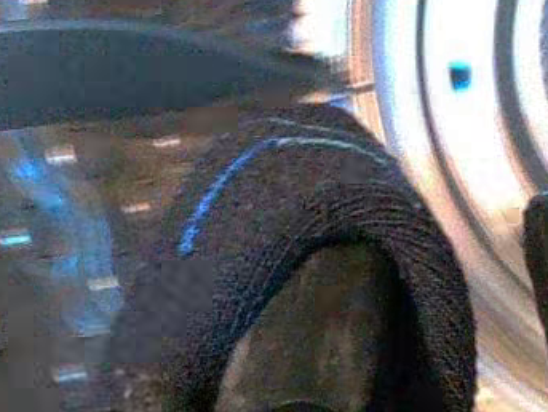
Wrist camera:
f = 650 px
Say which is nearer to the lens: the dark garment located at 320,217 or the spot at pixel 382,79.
the dark garment located at 320,217

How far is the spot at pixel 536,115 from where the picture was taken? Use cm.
43.7 centimeters

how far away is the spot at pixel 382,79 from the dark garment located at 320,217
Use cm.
39.9 centimeters

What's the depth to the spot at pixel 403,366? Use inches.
2.9 inches

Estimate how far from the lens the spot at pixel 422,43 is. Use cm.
45.0 centimeters

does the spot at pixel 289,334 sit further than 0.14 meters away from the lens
no

